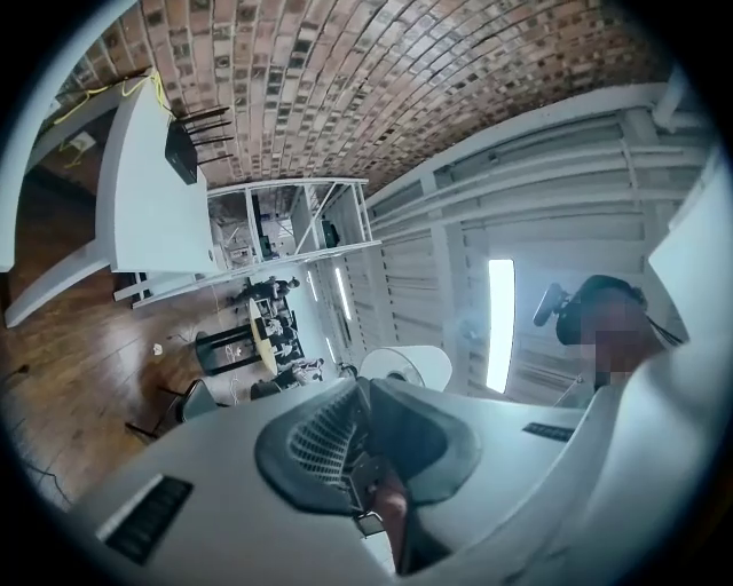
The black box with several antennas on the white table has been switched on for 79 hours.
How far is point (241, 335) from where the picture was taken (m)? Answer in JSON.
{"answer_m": 2.05}

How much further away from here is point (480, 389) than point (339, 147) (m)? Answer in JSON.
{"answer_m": 1.23}

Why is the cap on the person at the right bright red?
The person's headwear isn't bright red; it is dark.

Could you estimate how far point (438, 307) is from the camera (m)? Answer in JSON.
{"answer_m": 2.71}

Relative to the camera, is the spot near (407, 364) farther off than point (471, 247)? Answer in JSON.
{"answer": false}

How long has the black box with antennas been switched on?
It has been switched on for 79 hours.

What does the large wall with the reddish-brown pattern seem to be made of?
Brick

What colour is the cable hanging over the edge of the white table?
The cable is yellow.

